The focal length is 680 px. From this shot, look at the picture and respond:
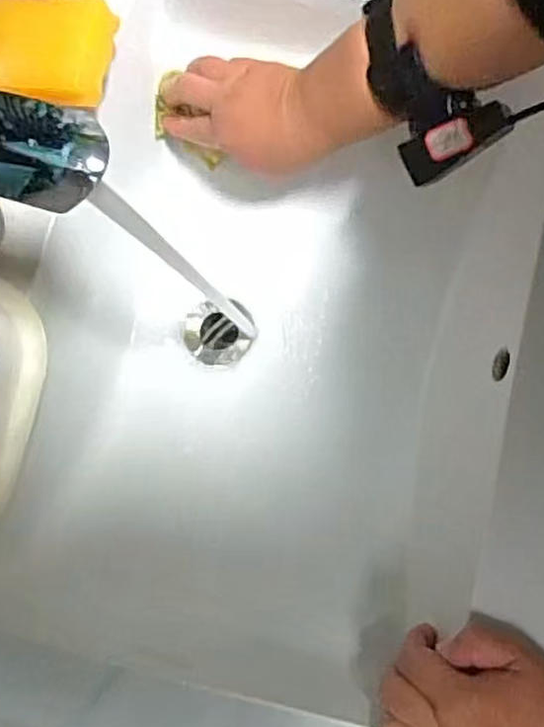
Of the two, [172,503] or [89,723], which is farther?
[172,503]

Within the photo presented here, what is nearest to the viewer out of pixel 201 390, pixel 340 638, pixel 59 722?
pixel 59 722

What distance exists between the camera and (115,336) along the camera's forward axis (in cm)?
57.7

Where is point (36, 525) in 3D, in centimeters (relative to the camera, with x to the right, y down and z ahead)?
(-16.5, 11.3, 48.7)

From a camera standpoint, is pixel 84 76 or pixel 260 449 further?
pixel 260 449

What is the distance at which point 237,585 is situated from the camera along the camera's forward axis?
48.7cm

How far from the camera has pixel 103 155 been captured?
11.91 inches

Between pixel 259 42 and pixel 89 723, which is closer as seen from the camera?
pixel 89 723

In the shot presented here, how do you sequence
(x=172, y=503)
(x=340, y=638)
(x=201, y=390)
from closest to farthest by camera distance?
(x=340, y=638) < (x=172, y=503) < (x=201, y=390)

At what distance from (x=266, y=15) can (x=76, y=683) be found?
0.48 m

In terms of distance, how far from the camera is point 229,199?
1.920 feet

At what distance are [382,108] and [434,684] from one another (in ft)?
1.14

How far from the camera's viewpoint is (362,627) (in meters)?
0.46

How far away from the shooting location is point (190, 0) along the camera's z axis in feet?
1.69

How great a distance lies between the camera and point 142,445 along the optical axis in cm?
55.0

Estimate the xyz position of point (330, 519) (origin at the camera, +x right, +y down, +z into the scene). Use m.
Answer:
(0.046, 0.121, 0.528)

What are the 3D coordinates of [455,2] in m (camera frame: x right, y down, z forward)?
(0.099, -0.194, 0.357)

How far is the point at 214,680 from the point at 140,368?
25.5 centimetres

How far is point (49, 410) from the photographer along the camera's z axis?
53.7 centimetres

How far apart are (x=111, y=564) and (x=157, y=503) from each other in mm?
60

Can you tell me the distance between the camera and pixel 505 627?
384mm

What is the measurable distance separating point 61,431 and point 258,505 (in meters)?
0.16

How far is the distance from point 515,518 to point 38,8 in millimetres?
484
